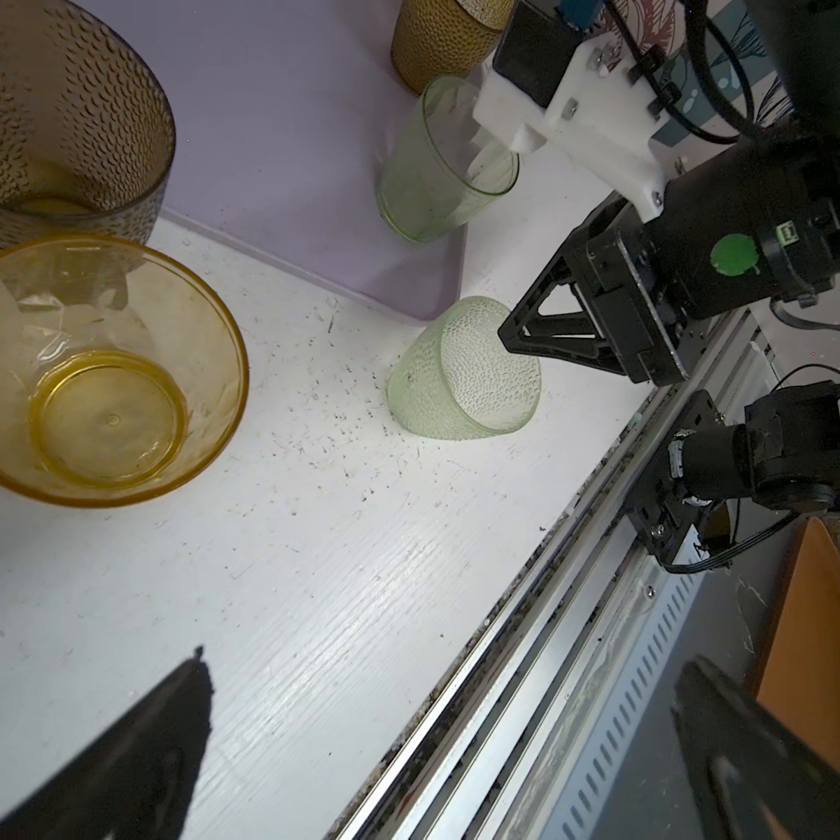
**Question:** Quick sanity check: is the dimpled translucent brown tumbler at (18, 106) closer than 6.1 inches to the end effector tips?
**Answer:** nope

**Question:** pointing line of jaws within 2 inches of the pale lilac tray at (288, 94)
**Answer:** nope

**Question:** From the jaws, how far left or right is the shorter frosted tumbler at (461, 386) in inches? Number only. Positive means right.
**Answer:** +0.5

